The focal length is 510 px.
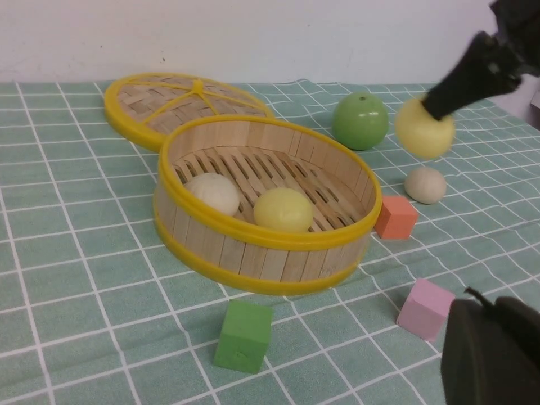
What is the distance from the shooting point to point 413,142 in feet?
1.61

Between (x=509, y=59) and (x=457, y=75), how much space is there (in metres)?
0.05

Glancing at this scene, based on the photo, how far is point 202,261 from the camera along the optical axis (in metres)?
0.44

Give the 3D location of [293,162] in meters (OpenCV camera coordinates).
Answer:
(0.028, -0.048, 0.600)

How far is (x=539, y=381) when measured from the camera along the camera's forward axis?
84 millimetres

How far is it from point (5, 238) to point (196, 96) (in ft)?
1.11

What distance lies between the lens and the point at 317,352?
40.3 centimetres

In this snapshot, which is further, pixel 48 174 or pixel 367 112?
pixel 367 112

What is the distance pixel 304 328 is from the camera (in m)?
0.42

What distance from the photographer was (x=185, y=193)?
0.43m

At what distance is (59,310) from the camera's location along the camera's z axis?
38.3 cm

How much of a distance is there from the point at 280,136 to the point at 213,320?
0.875 feet

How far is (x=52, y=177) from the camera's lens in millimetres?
518

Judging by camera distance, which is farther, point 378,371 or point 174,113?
point 174,113

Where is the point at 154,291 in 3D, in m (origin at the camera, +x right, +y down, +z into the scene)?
(-0.094, 0.073, 0.418)

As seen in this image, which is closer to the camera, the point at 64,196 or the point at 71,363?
the point at 71,363

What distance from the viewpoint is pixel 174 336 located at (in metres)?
0.39

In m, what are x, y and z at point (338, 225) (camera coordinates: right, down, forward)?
(0.069, 0.023, 0.506)

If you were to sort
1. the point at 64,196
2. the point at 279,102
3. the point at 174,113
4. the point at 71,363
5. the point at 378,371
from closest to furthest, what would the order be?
the point at 71,363 < the point at 378,371 < the point at 64,196 < the point at 174,113 < the point at 279,102

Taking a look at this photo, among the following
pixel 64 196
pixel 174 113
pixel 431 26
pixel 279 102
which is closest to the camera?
pixel 64 196

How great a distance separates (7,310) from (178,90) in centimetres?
40.4

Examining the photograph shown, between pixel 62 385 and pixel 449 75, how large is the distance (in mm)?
383

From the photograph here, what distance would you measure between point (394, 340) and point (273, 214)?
15.0cm
